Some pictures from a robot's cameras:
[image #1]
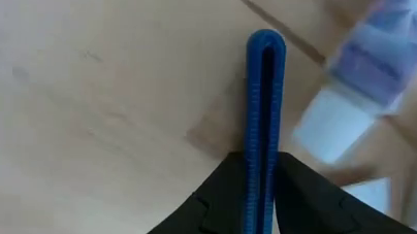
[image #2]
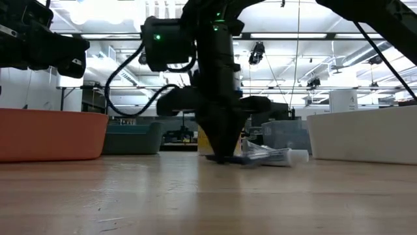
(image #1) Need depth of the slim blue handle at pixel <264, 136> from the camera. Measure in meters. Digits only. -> 0.095
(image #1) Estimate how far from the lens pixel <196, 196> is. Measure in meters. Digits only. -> 0.075
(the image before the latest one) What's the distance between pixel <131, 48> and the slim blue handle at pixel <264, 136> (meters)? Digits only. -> 0.046
